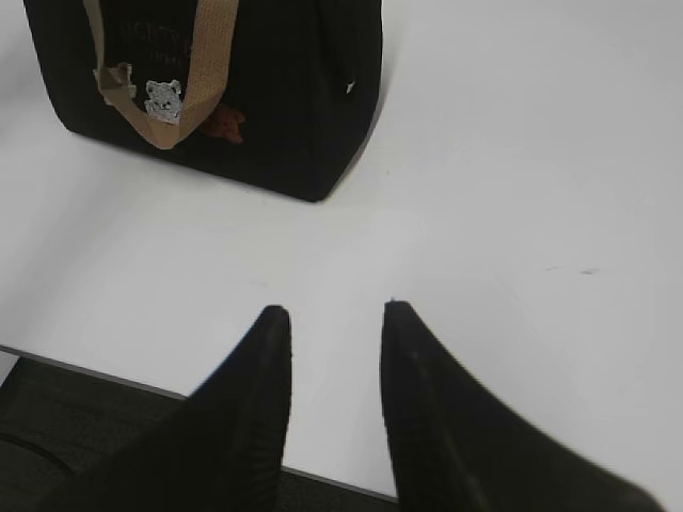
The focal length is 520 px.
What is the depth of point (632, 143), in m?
0.45
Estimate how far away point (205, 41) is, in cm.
35.0
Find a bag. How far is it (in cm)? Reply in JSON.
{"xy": [298, 116], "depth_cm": 37.0}
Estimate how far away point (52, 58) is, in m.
0.42
